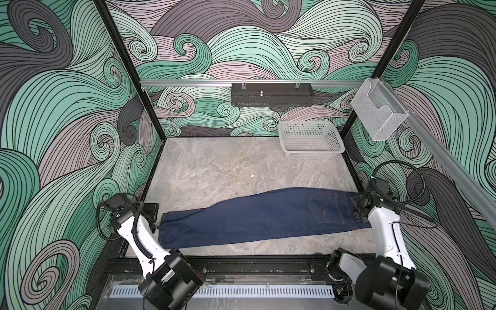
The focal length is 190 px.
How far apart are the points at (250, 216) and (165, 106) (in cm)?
79.5
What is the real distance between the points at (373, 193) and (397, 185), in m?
0.331
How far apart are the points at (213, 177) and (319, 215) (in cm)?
57.3
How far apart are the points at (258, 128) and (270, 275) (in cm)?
82.1
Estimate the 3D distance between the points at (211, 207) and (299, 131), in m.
0.744
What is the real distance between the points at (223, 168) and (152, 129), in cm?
51.5
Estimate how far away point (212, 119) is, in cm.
119.1
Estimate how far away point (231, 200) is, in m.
0.944
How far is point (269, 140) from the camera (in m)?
1.244
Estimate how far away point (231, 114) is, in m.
1.162
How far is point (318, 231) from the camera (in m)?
0.847
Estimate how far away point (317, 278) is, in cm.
73.3
